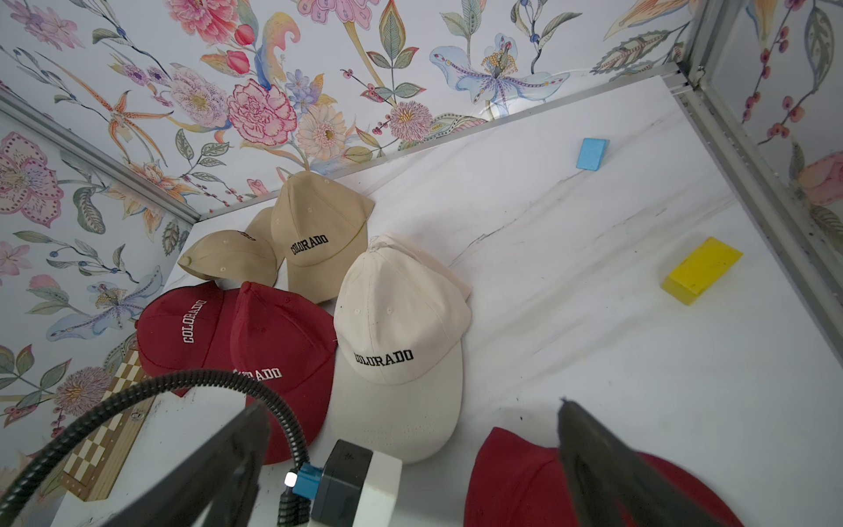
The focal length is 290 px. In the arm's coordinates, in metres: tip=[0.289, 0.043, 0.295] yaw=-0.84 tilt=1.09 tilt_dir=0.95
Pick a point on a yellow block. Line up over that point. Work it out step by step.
Yellow block: pixel (703, 269)
Going straight down, the gripper lands at: (512, 448)
Offset right in the picture ≈ 0.209 m
Offset up in the picture ≈ 0.140 m
Picture right, in the arm's axes = (cos(yaw), sin(yaw)) = (cos(-0.84), sin(-0.84)) = (0.667, -0.745)
Picture up, in the arm's axes = (-sin(yaw), cos(yaw)) = (0.745, 0.667)
Move = offset right × picture right + offset up × picture up = 0.209 × (0.667, -0.745) + 0.140 × (0.745, 0.667) = (0.244, -0.062) m
New position = tip + move = (0.289, 0.043) + (0.244, -0.062) = (0.533, -0.019) m
Distance to move = √(0.244² + (-0.062)²) = 0.252 m
Lined up already (within 0.02 m)? 0.252 ≥ 0.02, so no
